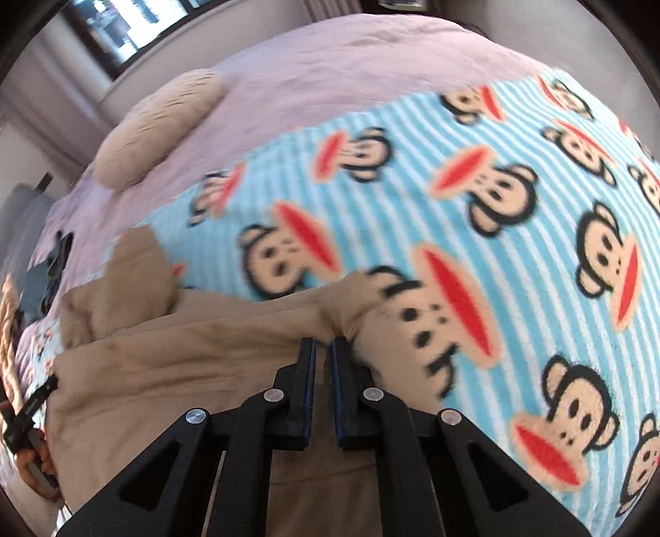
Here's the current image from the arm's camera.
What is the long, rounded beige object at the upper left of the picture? A beige pillow or cushion
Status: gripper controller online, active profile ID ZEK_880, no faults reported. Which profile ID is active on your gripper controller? ZEK_880
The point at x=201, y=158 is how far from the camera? around 30.3 centimeters
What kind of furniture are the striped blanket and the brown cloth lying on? A bed
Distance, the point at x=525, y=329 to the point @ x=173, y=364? around 19.7 centimeters
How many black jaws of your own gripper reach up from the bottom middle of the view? There are two black gripper jaws.
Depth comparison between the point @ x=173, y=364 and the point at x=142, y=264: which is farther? the point at x=142, y=264
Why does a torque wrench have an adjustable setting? It lets the user tighten a bolt to a chosen torque without over-tightening it.
